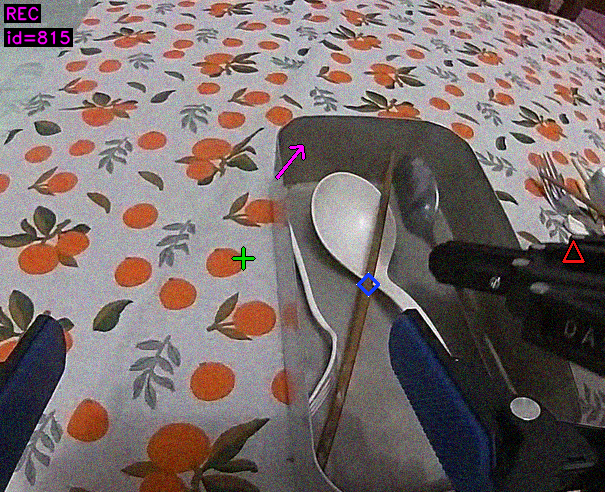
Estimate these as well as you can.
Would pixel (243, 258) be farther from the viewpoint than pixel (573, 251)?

Yes

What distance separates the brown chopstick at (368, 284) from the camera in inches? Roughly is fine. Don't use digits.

Ten inches

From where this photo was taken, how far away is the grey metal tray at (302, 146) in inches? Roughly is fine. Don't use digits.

Ten inches

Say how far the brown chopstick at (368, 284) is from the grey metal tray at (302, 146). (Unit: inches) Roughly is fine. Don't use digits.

Four inches

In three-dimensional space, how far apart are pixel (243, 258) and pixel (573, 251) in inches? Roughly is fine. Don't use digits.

Seven inches

